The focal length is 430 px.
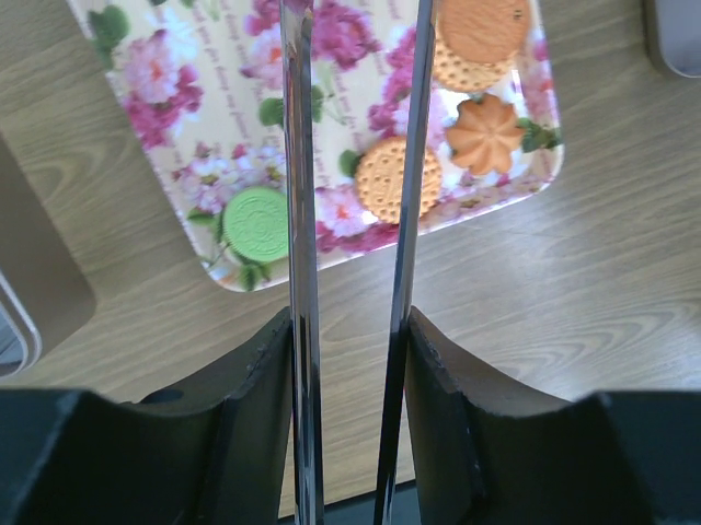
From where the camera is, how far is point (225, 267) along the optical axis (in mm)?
258

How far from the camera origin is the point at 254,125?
23.5cm

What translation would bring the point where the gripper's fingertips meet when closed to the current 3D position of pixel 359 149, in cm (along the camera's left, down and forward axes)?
(-0.5, -8.3, 9.1)

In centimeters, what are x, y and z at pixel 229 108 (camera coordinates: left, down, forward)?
(6.8, -8.6, 23.2)

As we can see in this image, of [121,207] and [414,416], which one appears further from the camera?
[121,207]

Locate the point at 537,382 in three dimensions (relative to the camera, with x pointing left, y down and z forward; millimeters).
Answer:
(-129, 82, 300)

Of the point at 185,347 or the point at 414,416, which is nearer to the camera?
the point at 414,416

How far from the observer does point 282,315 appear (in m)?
0.135

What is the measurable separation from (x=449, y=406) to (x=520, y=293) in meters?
0.220

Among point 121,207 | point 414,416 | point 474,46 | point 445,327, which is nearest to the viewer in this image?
point 414,416

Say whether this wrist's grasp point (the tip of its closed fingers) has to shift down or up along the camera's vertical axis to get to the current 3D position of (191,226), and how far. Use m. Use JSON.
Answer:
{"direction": "up", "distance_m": 0.040}

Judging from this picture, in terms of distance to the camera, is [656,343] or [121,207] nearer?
[121,207]

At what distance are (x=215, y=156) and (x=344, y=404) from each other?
0.612 ft

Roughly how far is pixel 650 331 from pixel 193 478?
12.59 inches

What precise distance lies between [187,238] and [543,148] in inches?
8.43

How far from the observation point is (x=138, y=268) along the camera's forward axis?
0.880 feet

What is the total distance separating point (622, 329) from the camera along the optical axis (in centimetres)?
28.6

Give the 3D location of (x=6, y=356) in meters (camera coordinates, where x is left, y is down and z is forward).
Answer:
(0.215, 0.056, 0.262)

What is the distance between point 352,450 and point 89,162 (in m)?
0.260

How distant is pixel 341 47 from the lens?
222 millimetres

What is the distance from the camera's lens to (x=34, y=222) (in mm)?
244

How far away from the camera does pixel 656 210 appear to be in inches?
10.16

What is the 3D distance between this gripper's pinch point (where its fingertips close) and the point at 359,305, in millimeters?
129

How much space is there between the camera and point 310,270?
4.78 inches

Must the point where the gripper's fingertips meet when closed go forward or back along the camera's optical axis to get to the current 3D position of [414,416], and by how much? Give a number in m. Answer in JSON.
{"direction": "back", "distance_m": 0.031}

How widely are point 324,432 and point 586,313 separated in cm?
20.0

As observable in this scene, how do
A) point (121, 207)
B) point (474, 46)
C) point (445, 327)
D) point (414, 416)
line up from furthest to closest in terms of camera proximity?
1. point (445, 327)
2. point (121, 207)
3. point (474, 46)
4. point (414, 416)
